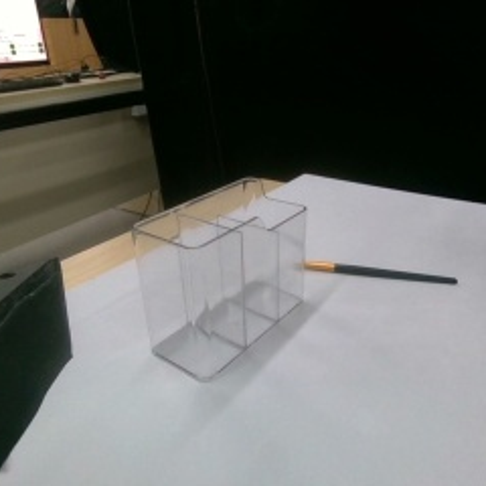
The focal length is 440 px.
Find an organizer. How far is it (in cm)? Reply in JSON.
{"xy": [219, 248], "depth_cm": 26.4}
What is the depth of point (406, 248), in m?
0.456
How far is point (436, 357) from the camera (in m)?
0.304
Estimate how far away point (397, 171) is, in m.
1.037
